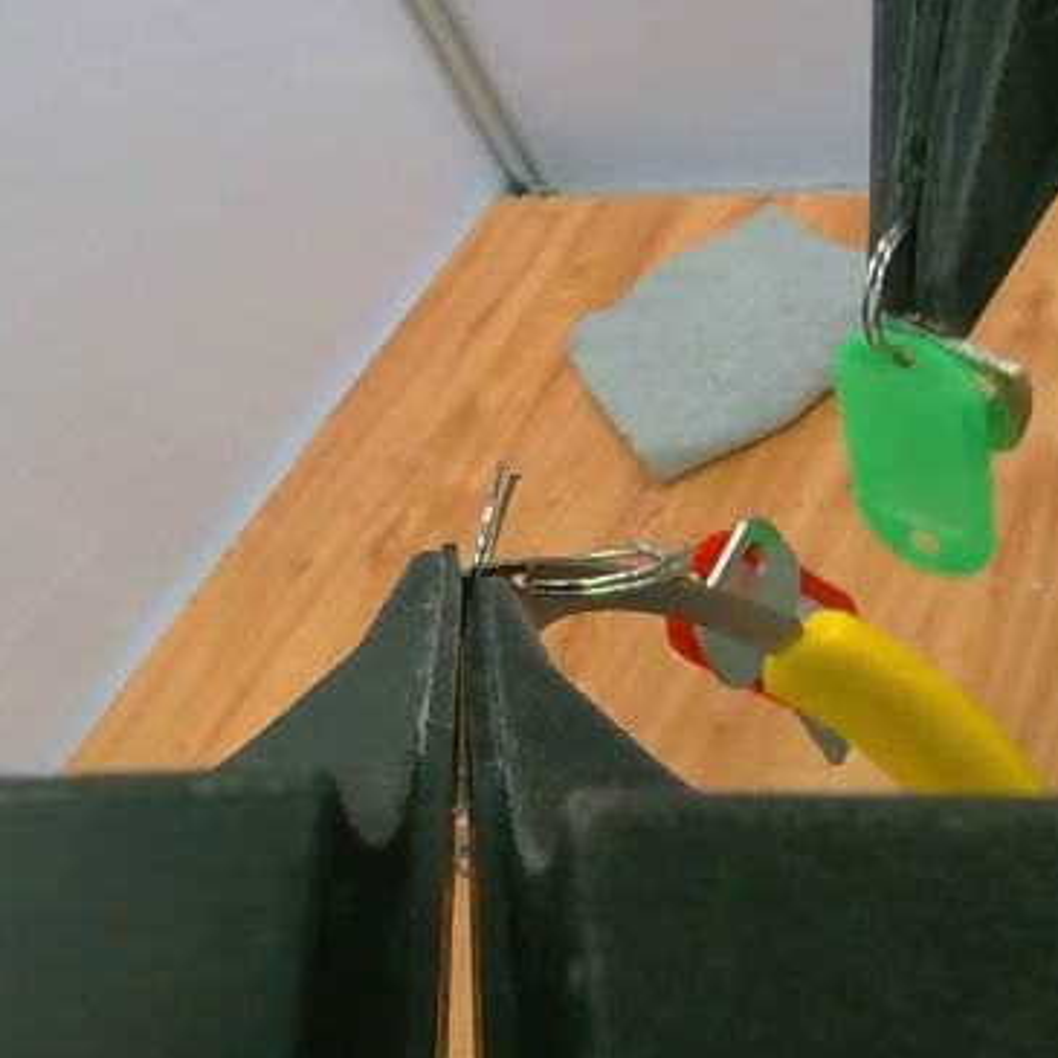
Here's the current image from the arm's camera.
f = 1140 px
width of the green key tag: 23 mm
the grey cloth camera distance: 725 mm
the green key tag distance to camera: 149 mm
